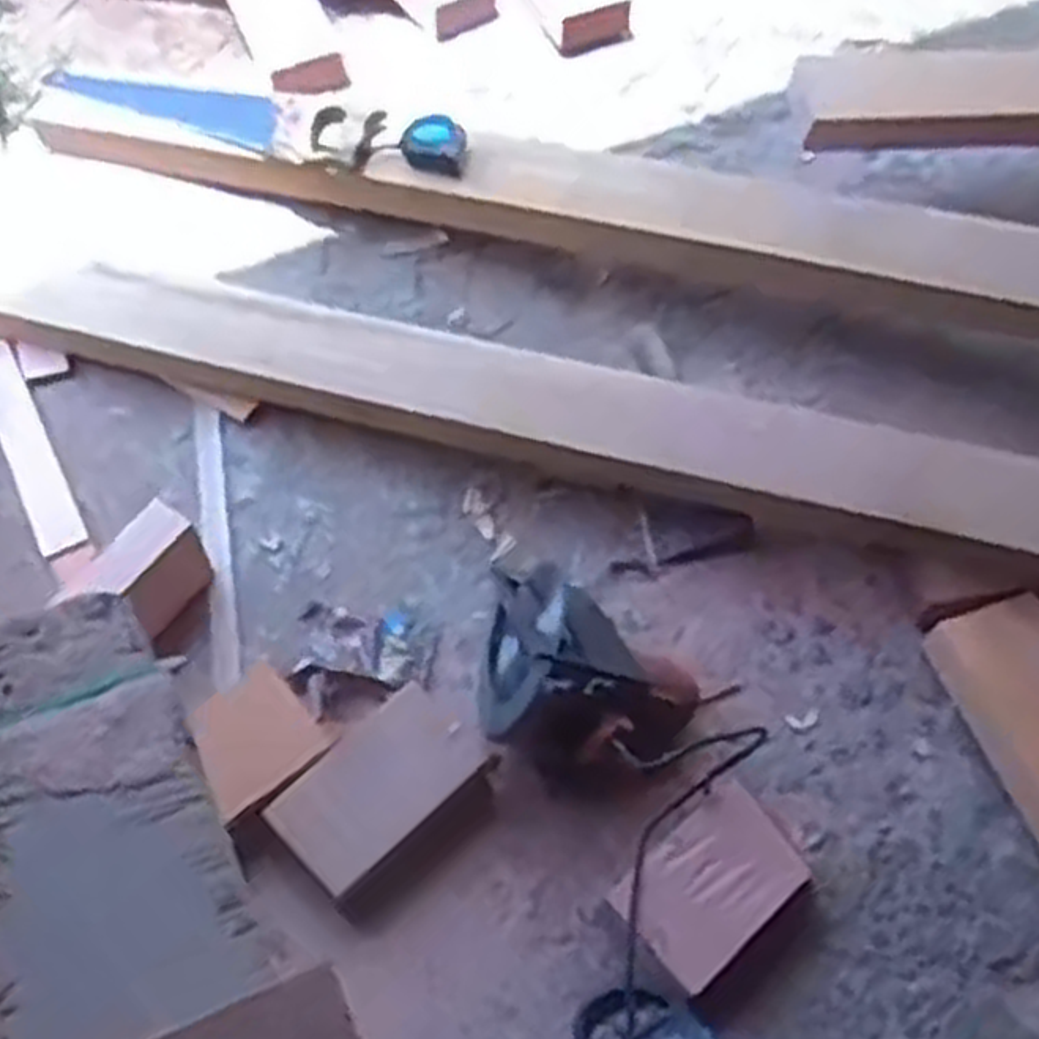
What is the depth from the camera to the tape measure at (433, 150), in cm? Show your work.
Edges: (398, 145), (468, 145)
True span across the view ≈ 9.0 cm
Span in the image = 468 - 398 = 70 px
Focal length ≈ 1240 px
Depth = focal length · true span / span in the image = 1240 · 9.0 / 70 = 159.4 cm
